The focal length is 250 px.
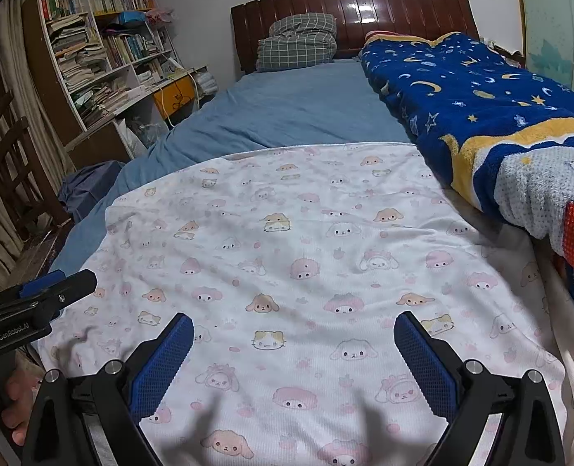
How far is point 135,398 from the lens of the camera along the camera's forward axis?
5.5 cm

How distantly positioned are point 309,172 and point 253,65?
1.609 metres

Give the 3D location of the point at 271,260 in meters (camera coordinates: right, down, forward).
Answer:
(-0.017, 0.030, 0.276)

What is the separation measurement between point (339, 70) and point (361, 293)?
117.4cm

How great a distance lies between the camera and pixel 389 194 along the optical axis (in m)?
0.326

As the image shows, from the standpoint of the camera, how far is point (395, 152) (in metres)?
0.399

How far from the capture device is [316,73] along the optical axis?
1.037 m

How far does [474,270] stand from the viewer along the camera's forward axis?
20.2 cm

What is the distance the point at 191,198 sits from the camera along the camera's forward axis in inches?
16.23

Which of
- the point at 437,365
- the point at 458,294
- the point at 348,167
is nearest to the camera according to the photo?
the point at 437,365

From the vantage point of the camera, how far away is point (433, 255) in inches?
9.28

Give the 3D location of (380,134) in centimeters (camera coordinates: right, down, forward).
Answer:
(19.2, -20.5, 47.4)

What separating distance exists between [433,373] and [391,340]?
0.404ft

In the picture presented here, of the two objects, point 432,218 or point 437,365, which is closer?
point 437,365

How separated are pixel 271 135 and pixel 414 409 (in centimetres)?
56.4

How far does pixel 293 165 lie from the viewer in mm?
424

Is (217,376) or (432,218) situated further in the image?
(432,218)

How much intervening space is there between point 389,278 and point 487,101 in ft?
1.406

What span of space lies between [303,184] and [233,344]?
25.2cm

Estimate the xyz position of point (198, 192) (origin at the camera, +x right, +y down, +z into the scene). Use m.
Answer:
(-0.154, -0.071, 0.421)

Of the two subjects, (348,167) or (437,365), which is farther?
(348,167)

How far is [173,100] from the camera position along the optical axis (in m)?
1.281

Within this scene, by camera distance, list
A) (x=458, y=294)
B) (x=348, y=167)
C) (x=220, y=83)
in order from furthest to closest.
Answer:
(x=220, y=83) → (x=348, y=167) → (x=458, y=294)
